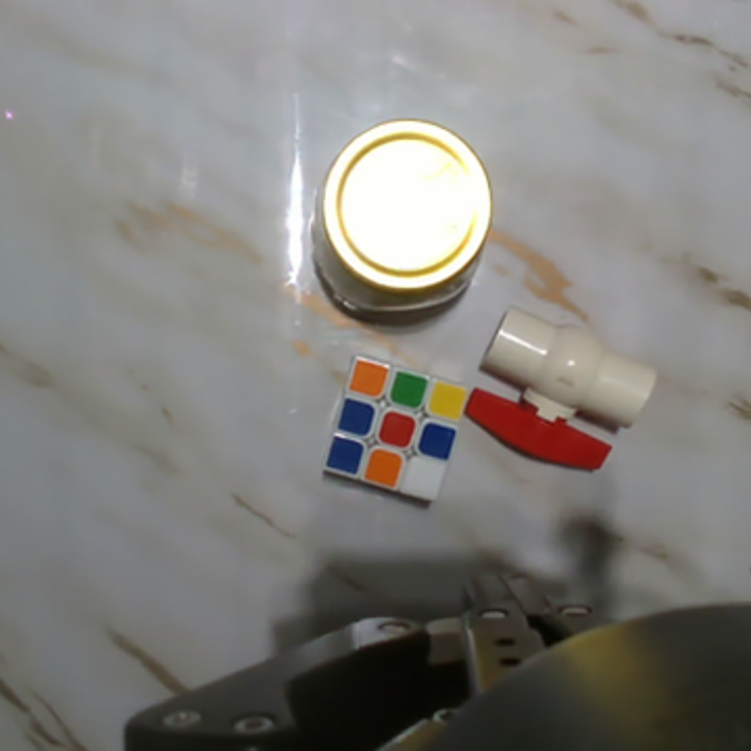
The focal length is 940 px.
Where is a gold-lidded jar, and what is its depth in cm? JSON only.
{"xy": [401, 222], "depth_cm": 39.3}
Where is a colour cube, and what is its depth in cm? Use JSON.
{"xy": [401, 407], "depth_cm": 42.6}
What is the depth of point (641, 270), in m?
0.478
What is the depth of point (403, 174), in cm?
39.2
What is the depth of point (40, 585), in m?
0.480
